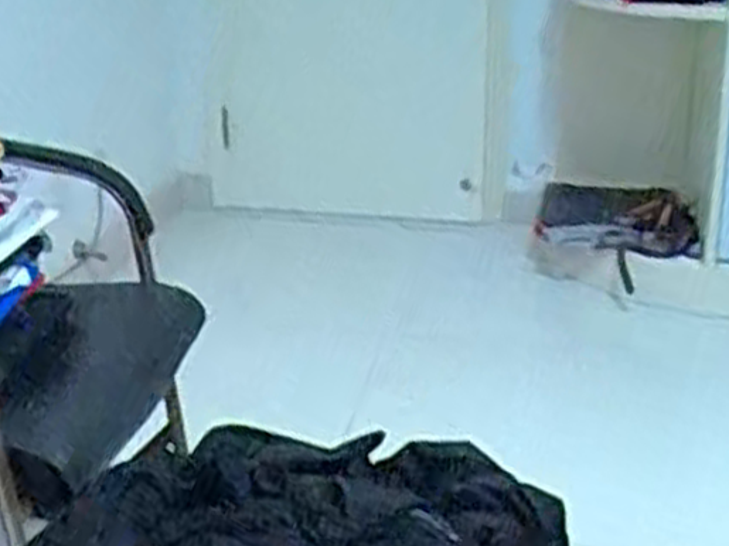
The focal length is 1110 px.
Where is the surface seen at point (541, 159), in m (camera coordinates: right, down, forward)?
(0.438, -0.283, 2.785)

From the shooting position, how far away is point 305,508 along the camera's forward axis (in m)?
0.785

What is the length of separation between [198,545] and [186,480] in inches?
2.68

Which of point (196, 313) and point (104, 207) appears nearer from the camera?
point (196, 313)

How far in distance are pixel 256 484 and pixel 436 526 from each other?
0.142 meters

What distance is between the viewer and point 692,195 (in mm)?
2811

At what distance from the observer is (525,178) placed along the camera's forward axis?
2.832 meters

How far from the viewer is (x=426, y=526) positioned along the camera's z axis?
757 millimetres

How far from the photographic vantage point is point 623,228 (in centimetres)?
260.3

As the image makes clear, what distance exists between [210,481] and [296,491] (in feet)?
0.266

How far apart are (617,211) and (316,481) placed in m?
2.007

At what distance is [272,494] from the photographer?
31.79 inches

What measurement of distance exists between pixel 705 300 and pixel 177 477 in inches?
70.60

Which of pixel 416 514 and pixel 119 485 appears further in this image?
pixel 119 485

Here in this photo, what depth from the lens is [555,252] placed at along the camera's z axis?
2787 mm

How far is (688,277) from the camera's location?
2.364m

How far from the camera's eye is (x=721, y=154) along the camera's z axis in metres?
2.504

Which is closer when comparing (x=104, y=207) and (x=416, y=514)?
(x=416, y=514)

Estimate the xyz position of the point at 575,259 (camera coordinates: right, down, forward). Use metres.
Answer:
(0.501, -0.032, 2.683)

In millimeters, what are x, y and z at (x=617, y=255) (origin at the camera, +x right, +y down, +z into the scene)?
(554, -39, 2478)

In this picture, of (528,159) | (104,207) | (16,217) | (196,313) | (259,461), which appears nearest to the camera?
(259,461)

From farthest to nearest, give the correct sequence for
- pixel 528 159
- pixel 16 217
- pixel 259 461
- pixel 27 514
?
pixel 528 159 > pixel 16 217 > pixel 27 514 > pixel 259 461

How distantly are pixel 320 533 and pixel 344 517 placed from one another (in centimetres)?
2.0
